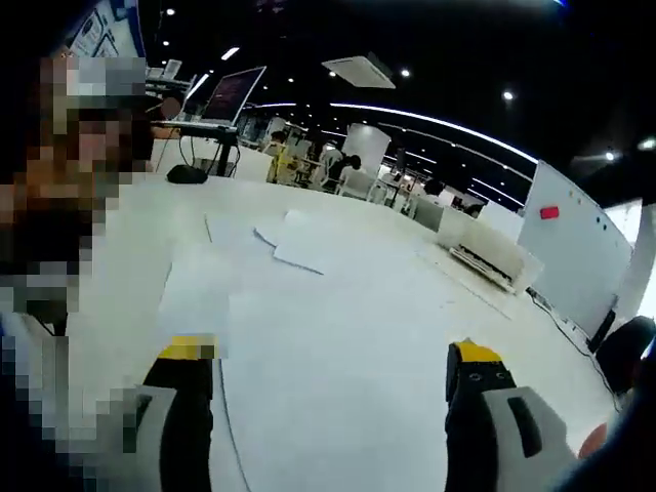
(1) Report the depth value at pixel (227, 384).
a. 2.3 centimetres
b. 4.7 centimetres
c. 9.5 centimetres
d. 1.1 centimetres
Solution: c
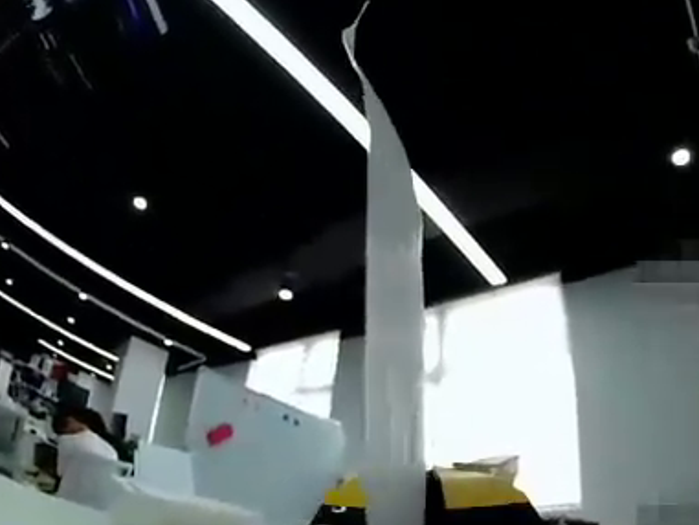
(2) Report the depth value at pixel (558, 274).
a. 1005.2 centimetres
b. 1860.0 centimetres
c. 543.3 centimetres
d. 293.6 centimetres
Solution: d
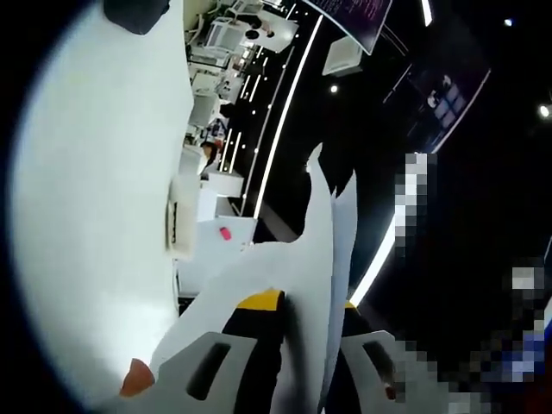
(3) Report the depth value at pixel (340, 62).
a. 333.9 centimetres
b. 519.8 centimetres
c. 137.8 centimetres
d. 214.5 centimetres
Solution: d
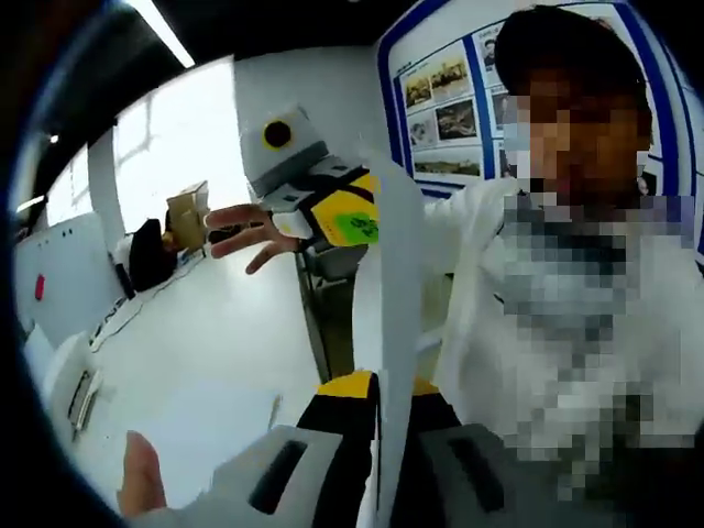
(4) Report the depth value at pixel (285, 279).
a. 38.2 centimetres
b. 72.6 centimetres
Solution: b
